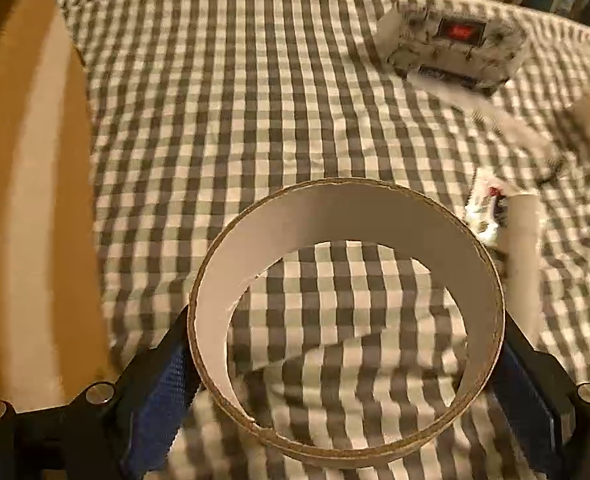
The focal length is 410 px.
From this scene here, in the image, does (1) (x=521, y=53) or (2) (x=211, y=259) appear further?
(1) (x=521, y=53)

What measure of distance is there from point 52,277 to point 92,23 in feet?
1.07

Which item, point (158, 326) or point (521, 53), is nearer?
point (158, 326)

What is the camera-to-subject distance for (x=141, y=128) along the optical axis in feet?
0.94

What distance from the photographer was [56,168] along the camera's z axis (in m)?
0.17

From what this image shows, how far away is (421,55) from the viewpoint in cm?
30.8

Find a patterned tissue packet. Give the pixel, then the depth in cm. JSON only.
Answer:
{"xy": [453, 47], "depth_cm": 29.3}

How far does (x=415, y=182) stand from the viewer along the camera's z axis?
261 millimetres

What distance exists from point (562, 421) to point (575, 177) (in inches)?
11.48

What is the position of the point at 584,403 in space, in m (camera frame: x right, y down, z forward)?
(0.056, 0.035, 0.061)

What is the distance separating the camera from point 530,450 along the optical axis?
0.07 meters

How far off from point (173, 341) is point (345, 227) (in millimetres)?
62

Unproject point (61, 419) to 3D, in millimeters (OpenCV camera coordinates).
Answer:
(-51, 39, 71)

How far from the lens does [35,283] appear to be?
121 millimetres

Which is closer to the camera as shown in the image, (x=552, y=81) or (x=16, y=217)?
(x=16, y=217)

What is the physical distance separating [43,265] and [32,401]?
58mm

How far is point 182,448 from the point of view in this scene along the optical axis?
18.0 centimetres

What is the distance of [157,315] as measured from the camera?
217 millimetres

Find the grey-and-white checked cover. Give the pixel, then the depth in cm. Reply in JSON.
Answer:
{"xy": [255, 96], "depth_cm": 30.0}
